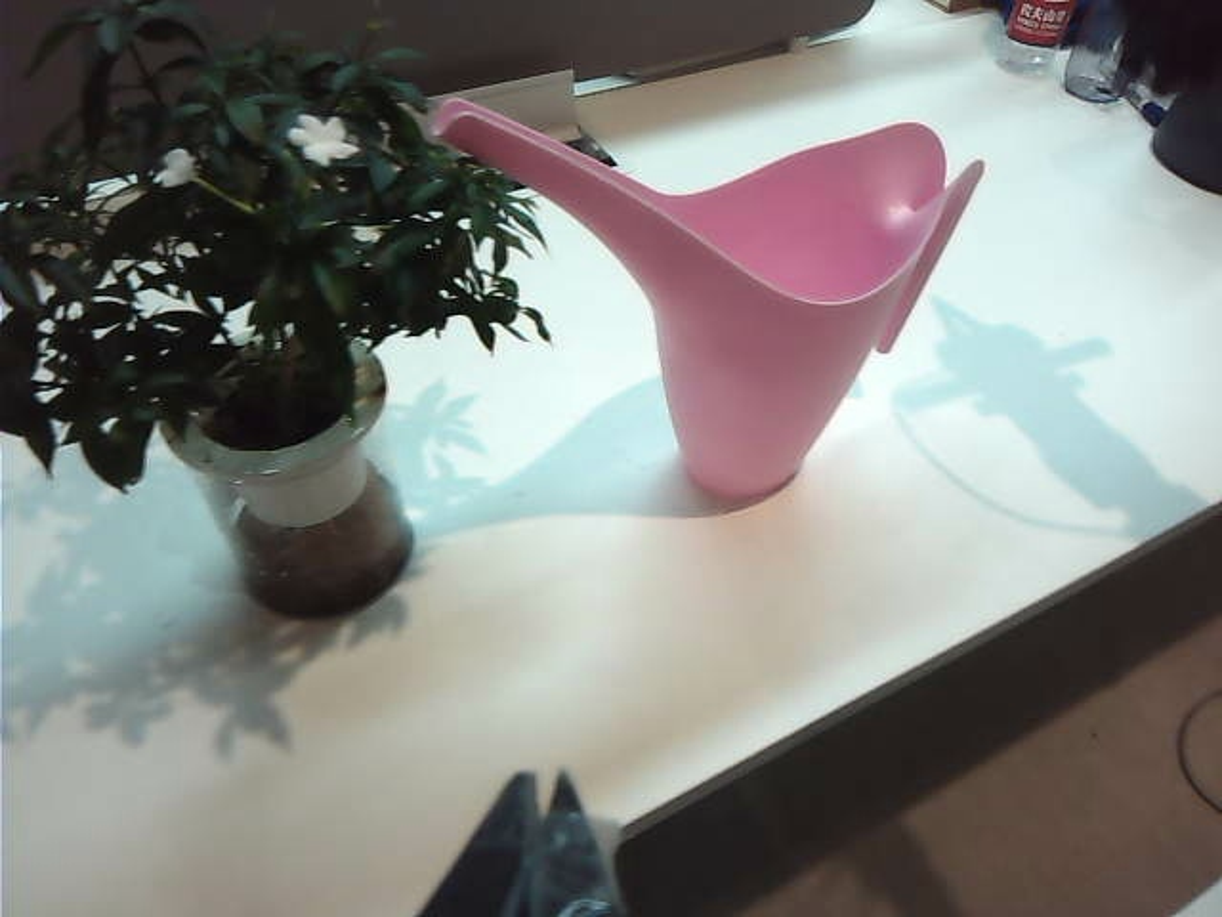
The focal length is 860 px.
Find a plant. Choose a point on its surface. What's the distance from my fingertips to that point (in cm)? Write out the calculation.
Where the fingertips would meet: pixel (542, 808), depth ~ 9.5 cm
Plant: pixel (226, 276), depth ~ 30.7 cm
Forward = object depth - fingertip depth = 30.7 - 9.5 = 21.2 cm
Right of the fingertips ~ -13.2 cm
Down from the fingertips ~ -10.3 cm
Distance = sqrt(forward**2 + right**2 + down**2) = sqrt(21.2**2 + (-13.2)**2 + (-10.3)**2) = 27.0 cm
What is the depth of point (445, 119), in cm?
31.1
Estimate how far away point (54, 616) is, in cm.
51.1
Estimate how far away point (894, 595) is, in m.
0.547
